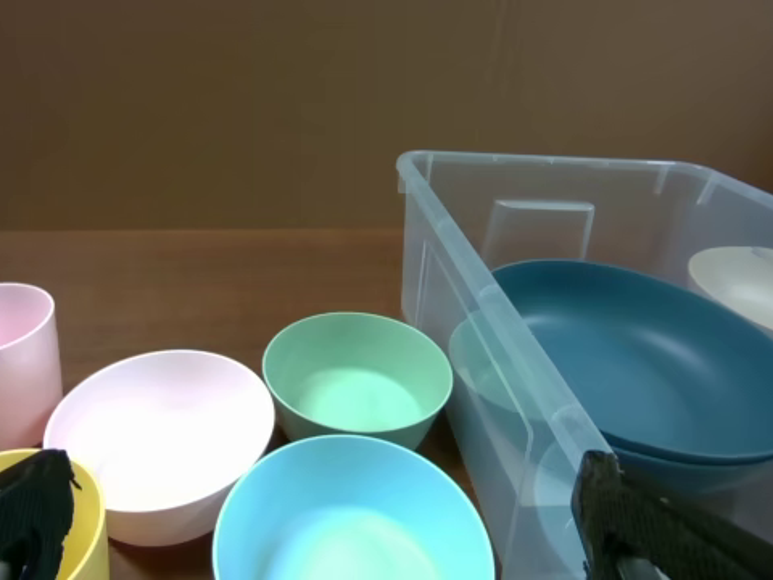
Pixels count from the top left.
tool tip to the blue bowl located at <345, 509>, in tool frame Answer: Right: 1.0 cm, down: 15.5 cm, forward: 12.8 cm.
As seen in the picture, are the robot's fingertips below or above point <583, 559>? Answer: Above.
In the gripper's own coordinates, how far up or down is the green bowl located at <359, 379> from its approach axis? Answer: Down: 15.4 cm.
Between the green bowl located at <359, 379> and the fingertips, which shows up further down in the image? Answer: The fingertips.
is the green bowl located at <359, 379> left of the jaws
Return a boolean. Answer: False
